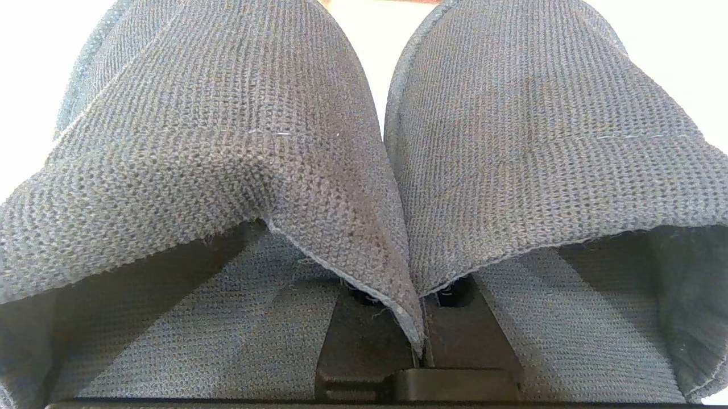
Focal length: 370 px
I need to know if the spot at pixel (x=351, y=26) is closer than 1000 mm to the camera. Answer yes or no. Yes.
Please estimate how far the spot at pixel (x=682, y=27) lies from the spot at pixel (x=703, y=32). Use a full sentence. The distance of the spot at pixel (x=682, y=27) from the spot at pixel (x=703, y=32) is about 33 mm.
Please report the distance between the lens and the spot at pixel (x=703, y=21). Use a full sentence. In this image, the depth of the spot at pixel (x=703, y=21) is roughly 548 mm.
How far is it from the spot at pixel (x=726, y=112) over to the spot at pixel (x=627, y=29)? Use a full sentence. Between the spot at pixel (x=726, y=112) and the spot at pixel (x=627, y=29), the distance is 208 mm.
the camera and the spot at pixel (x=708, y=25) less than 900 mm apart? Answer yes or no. Yes.
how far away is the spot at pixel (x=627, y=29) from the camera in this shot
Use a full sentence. The spot at pixel (x=627, y=29) is at a depth of 547 mm.
